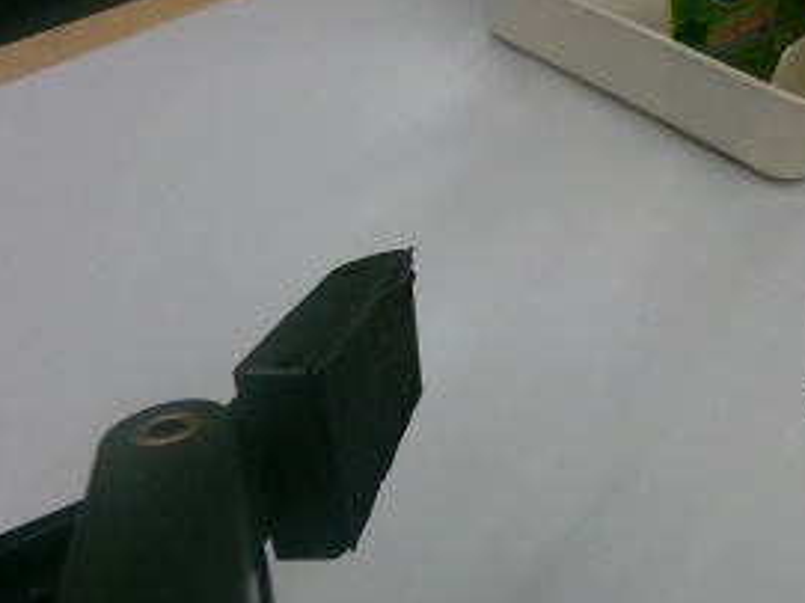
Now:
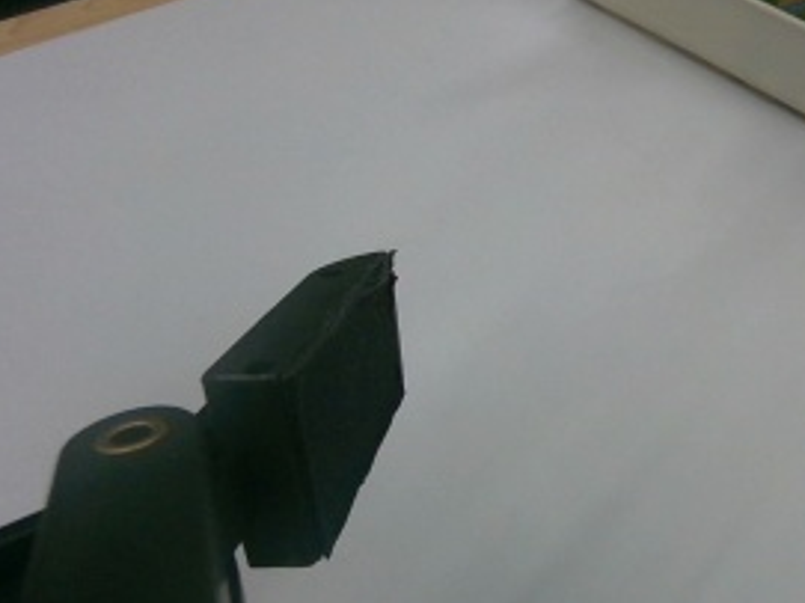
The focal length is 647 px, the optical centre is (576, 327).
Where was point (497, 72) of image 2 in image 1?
[410, 131]
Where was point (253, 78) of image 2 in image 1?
[137, 154]
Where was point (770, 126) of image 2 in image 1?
[708, 177]
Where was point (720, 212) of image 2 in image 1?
[652, 284]
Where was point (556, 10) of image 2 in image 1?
[478, 55]
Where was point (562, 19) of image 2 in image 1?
[484, 65]
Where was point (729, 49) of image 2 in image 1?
[660, 94]
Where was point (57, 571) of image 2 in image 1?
on the gripper
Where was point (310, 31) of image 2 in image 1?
[204, 94]
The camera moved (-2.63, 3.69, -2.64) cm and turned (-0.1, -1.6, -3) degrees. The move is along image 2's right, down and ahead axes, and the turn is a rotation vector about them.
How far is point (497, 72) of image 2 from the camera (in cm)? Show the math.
In image 1: (410, 131)
Lens distortion: small
Without the rotation = (410, 131) rotated by (0.1, 1.6, 3) degrees = (439, 123)
Shift in x = 439 - 497 = -58 px
Pixels from centre = 439 - 576 = -137 px
Depth = (focal length × move right - pixels from centre × move ahead) / shift = (647 × (-2.63) - (-137) × (-2.64)) / (-58) = (-1701.61 - 361.68) / (-58) = -2063.29 / (-58) = 35.6 cm
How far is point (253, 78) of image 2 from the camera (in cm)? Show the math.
In image 1: (137, 154)
Lens distortion: small
Without the rotation = (137, 154) rotated by (0.1, 1.6, 3) degrees = (172, 134)
Shift in x = 172 - 253 = -81 px
Pixels from centre = 172 - 576 = -404 px
Depth = (focal length × move right - pixels from centre × move ahead) / shift = (647 × (-2.63) - (-404) × (-2.64)) / (-81) = (-1701.61 - 1066.56) / (-81) = -2768.17 / (-81) = 34.2 cm
